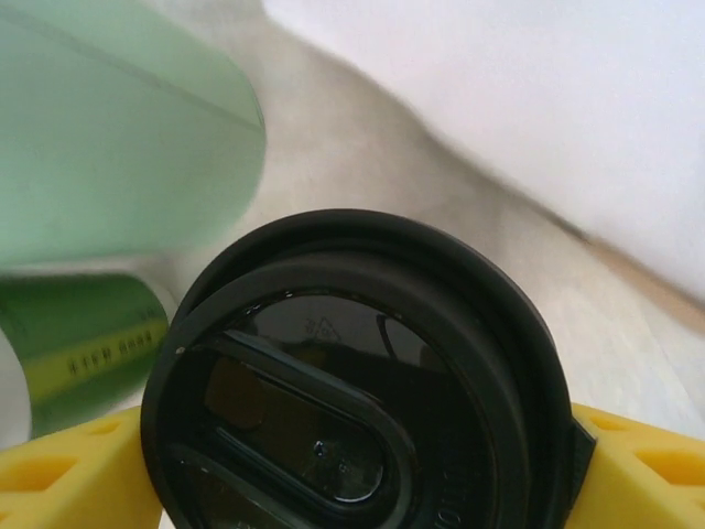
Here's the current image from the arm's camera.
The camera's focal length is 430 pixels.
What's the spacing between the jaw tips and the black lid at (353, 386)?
2.4 centimetres
